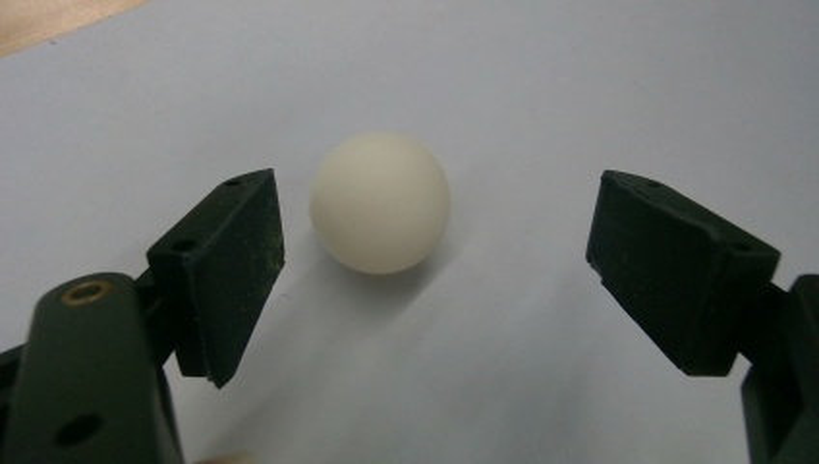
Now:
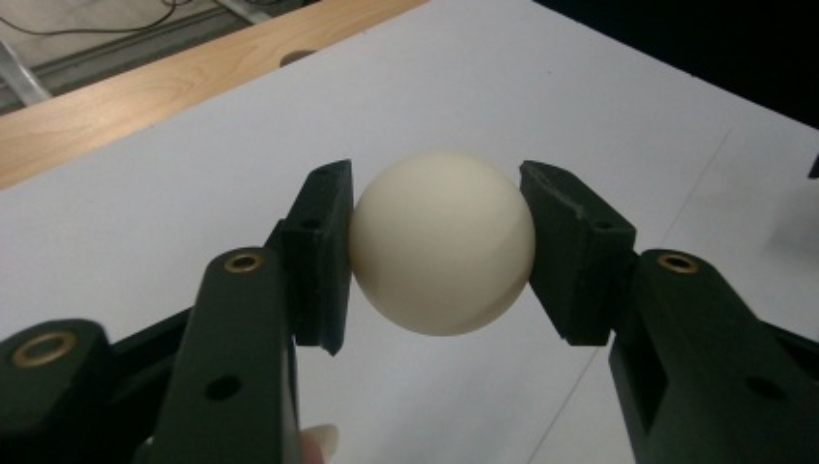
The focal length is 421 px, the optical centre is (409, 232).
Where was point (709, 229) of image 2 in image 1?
out of view
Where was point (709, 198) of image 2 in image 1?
out of view
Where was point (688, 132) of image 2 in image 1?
out of view
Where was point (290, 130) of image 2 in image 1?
[297, 60]
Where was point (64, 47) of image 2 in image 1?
out of view
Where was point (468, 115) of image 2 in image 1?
[588, 47]
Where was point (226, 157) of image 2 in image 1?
[183, 107]
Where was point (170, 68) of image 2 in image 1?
out of view
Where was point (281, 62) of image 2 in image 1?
out of view
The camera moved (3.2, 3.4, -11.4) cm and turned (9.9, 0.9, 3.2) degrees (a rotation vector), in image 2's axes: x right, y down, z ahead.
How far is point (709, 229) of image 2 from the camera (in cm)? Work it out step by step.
Match in image 1: out of view, so can't triangulate
Estimated depth ≈ 28.0 cm
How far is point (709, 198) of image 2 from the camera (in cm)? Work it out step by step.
Match in image 1: out of view, so can't triangulate
Estimated depth ≈ 29.9 cm
